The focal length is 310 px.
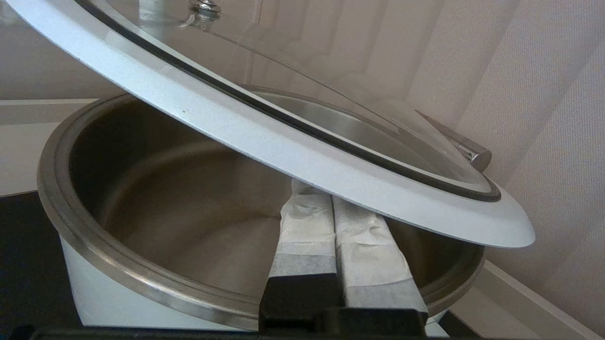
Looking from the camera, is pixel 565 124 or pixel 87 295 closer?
pixel 87 295

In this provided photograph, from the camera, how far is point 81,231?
132 mm

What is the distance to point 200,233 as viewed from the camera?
0.916ft

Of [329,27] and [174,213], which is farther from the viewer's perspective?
[329,27]

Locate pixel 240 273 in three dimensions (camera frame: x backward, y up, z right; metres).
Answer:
(-0.252, -0.085, -0.053)

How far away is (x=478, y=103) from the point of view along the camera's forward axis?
335 millimetres

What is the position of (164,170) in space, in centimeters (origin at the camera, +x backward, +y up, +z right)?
(-30.4, 0.1, -14.1)

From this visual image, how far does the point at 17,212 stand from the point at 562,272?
51.8 cm

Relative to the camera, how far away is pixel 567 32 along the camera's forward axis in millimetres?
275

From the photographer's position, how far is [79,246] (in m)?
0.13

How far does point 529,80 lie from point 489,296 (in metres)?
0.23

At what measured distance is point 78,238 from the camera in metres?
0.13

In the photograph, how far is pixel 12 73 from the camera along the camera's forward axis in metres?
0.41

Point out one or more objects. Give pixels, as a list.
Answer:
- lid (264, 141)

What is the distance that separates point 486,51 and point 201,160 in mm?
329

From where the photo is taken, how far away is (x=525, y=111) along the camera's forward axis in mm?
304

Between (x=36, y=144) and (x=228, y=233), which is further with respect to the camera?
(x=36, y=144)

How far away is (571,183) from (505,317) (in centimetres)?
14.8
